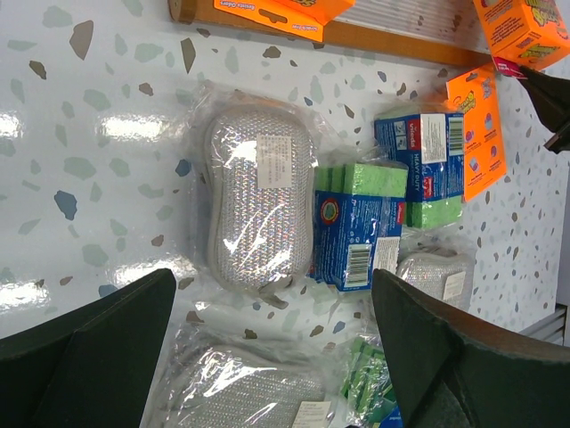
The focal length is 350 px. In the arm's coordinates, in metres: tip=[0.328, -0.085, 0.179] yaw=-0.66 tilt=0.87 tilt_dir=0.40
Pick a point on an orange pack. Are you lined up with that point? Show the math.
Orange pack: at (525, 30)
Going straight down, the gripper lands at: (177, 226)
Offset right in the image ≈ 0.333 m
Offset up in the image ≈ 0.193 m
Image right, in the arm's axes = (cos(yaw), sin(yaw)) = (cos(-0.66), sin(-0.66)) = (0.790, -0.613)
Image up, in the arm's axes = (-sin(yaw), cos(yaw)) = (0.613, 0.790)
Move = offset right × image right + offset up × image up = 0.333 × (0.790, -0.613) + 0.193 × (0.613, 0.790) = (0.381, -0.052) m
New position = tip + move = (0.328, -0.085) + (0.381, -0.052) = (0.709, -0.137) m
Distance to move = √(0.381² + (-0.052)²) = 0.385 m
Lined up (within 0.02 m)? 0.385 ≥ 0.02, so no
